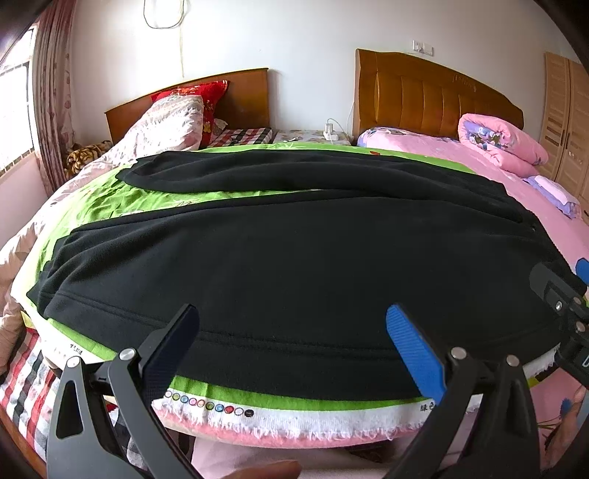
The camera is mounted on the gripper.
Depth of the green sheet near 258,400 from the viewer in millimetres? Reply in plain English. 122 millimeters, roughly.
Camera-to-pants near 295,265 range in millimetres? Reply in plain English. About 204 millimeters from the camera.
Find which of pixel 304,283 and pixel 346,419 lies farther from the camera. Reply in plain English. Pixel 304,283, by depth.
